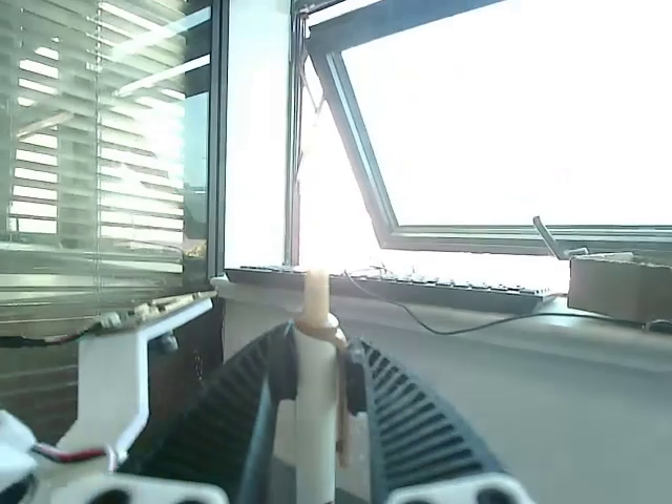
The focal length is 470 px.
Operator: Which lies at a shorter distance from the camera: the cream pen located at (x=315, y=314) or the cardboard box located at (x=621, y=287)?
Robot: The cream pen
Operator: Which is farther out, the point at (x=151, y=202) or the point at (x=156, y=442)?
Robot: The point at (x=151, y=202)
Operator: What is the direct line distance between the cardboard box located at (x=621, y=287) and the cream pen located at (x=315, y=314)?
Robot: Roughly 37.2 centimetres
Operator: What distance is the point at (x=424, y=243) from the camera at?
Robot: Roughly 95.6 centimetres
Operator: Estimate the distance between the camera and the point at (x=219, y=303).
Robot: Roughly 80.5 centimetres
